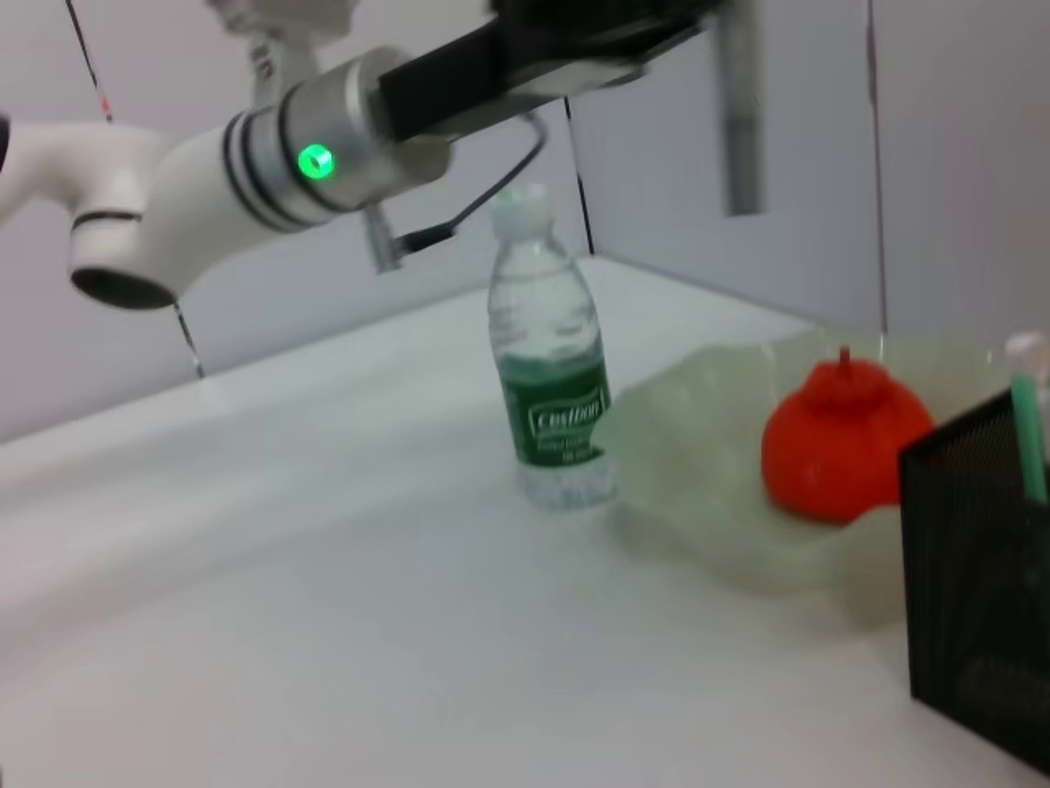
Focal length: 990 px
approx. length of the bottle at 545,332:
17.8 centimeters.
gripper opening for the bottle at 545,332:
5.7 centimeters.
